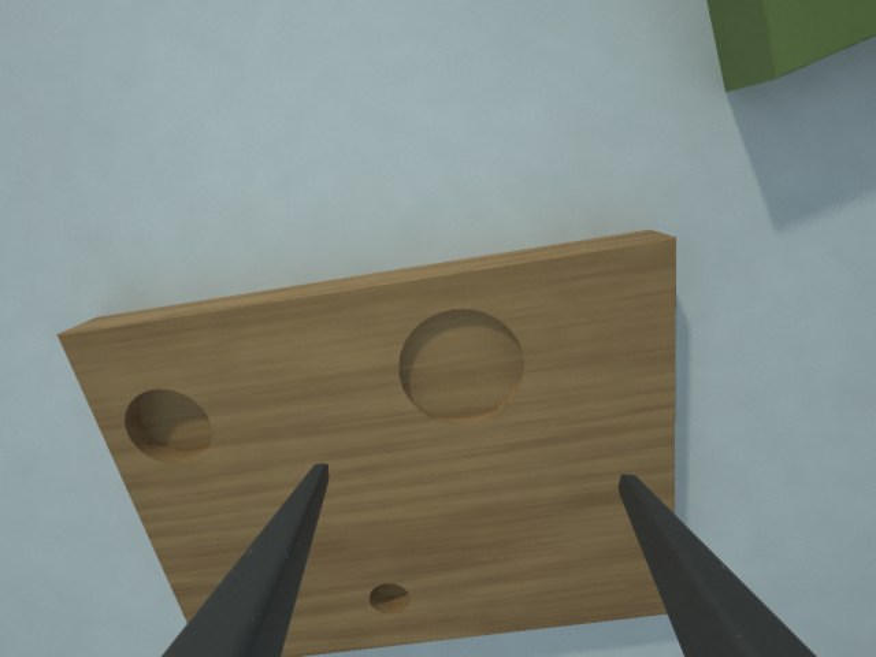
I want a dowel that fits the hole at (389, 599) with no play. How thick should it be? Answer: 17 mm.
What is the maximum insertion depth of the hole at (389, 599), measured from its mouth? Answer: 8 mm.
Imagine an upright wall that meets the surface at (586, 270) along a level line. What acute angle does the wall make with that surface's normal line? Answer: 0°.
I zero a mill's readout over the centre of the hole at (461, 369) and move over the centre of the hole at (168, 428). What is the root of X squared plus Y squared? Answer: 105 mm.
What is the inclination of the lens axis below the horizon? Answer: 71°.
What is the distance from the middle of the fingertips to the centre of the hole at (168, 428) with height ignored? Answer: 105 mm.
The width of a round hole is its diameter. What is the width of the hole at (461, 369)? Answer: 42 mm.
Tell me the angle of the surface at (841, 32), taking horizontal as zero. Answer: 0°.
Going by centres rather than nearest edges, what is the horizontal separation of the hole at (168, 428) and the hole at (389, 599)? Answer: 109 mm.
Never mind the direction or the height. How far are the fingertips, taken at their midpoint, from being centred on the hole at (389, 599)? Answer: 106 mm.
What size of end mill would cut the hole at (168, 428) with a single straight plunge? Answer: 30 mm.
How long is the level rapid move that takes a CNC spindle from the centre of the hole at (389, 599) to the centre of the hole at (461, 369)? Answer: 106 mm.
